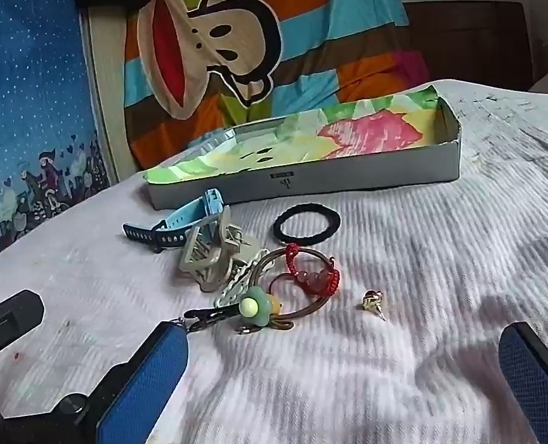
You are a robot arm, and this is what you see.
Checking: how far is the point at (64, 352) from my camera right now? Roughly is fine. Reply in plain English.
208 mm, roughly.

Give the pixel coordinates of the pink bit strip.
I can't tell, because I don't see any pink bit strip.

Find the earring and give the pixel.
(373, 300)

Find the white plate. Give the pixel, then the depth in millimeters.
I can't answer that: there isn't a white plate in the photo.

